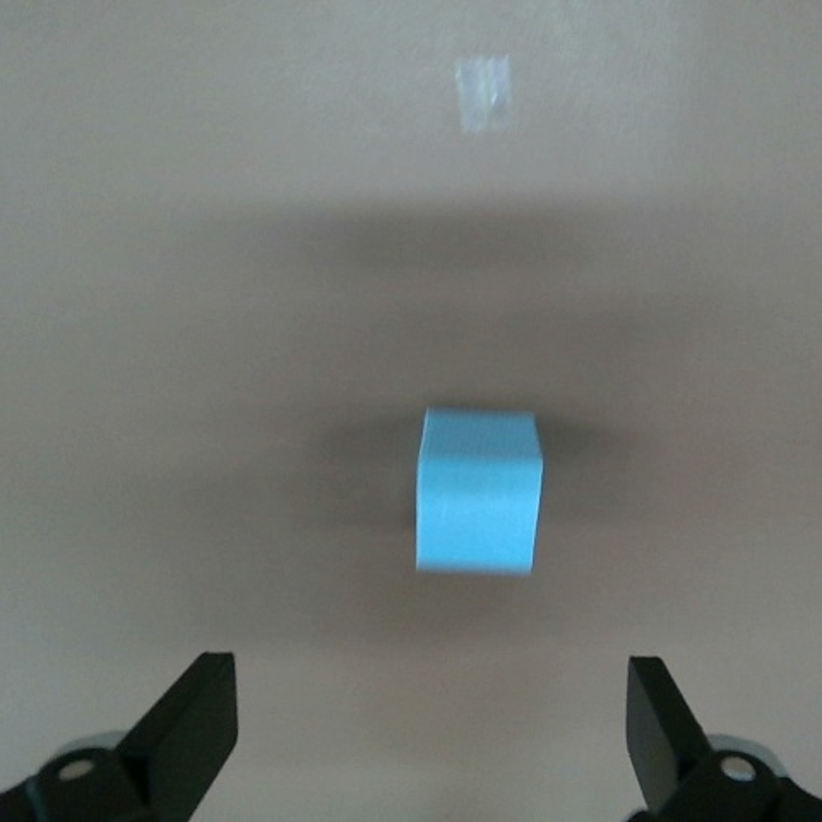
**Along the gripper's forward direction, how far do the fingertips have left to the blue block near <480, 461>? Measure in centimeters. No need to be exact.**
That'd be 16 cm.

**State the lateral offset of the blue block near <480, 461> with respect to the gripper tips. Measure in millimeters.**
Best guess: 12 mm to the right.

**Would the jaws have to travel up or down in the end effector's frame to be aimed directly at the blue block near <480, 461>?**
Shift up.

